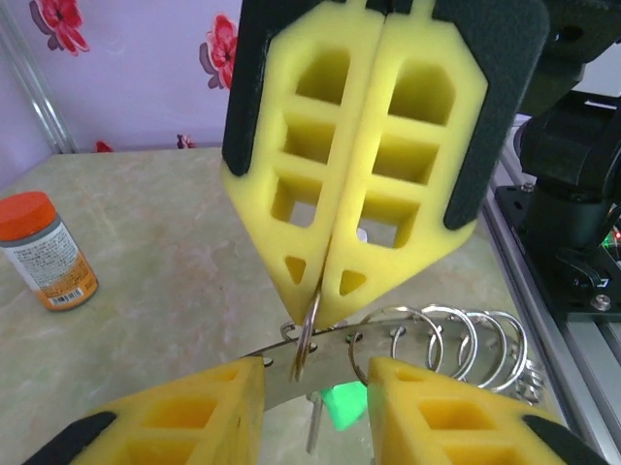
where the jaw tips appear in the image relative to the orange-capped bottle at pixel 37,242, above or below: below
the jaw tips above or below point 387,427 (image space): above
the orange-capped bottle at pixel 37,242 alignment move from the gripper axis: 24.1 centimetres left, then 9.4 centimetres down
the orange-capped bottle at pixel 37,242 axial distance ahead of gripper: 20.6 centimetres
